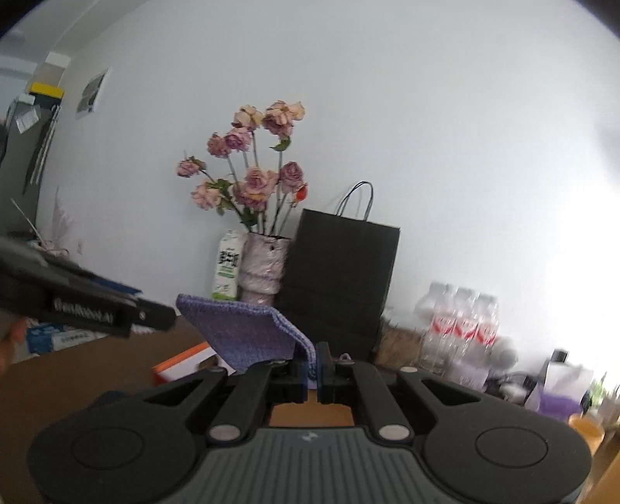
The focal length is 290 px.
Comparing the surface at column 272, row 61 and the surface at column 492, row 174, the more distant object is the surface at column 272, row 61.
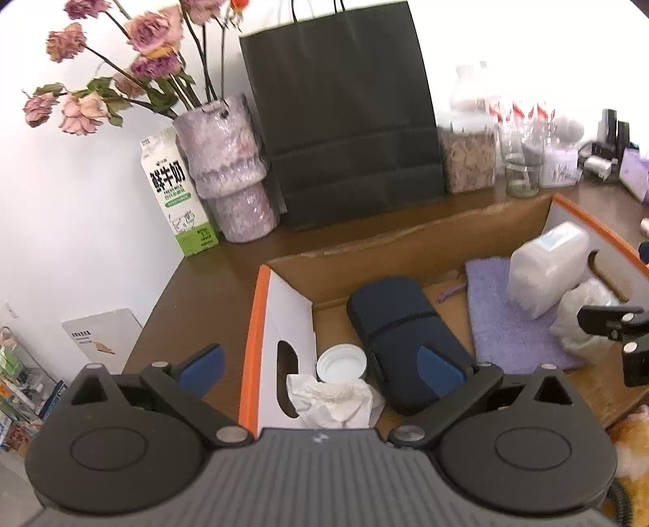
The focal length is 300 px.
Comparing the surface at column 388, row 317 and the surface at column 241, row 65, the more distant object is the surface at column 241, row 65.
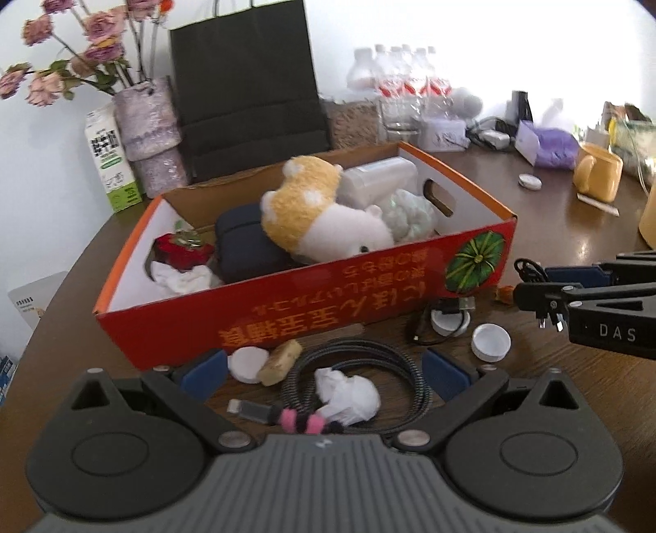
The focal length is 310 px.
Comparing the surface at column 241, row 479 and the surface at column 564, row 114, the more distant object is the surface at column 564, row 114.
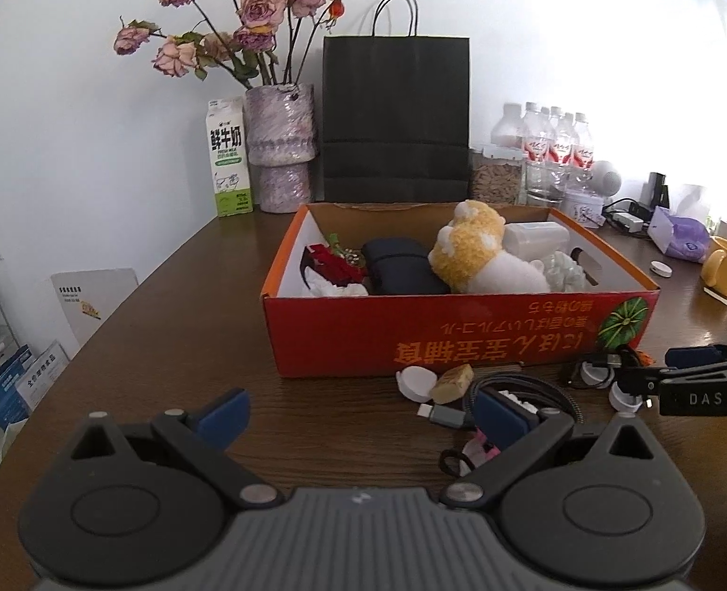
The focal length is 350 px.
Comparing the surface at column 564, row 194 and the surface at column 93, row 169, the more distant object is the surface at column 93, row 169.
